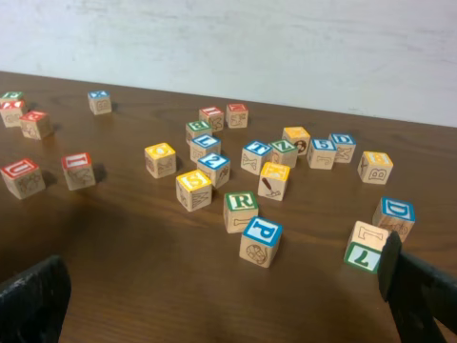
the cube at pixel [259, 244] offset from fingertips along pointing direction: 15 centimeters
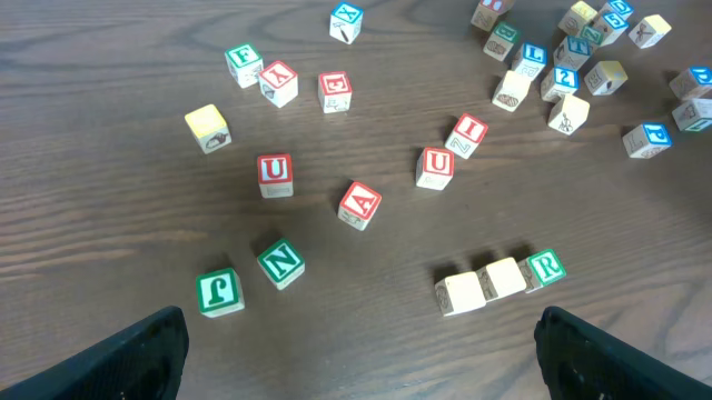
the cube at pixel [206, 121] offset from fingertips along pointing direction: 27 centimeters
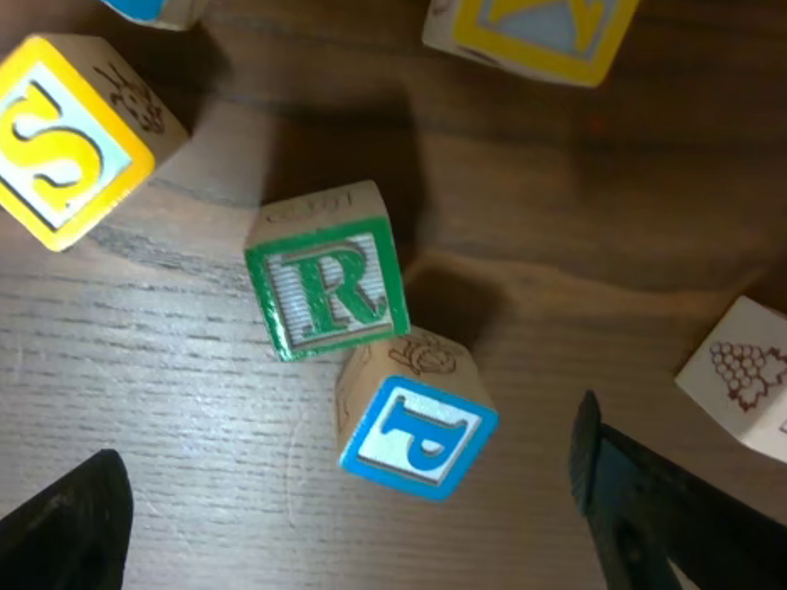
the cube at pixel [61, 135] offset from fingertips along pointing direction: 3 centimeters
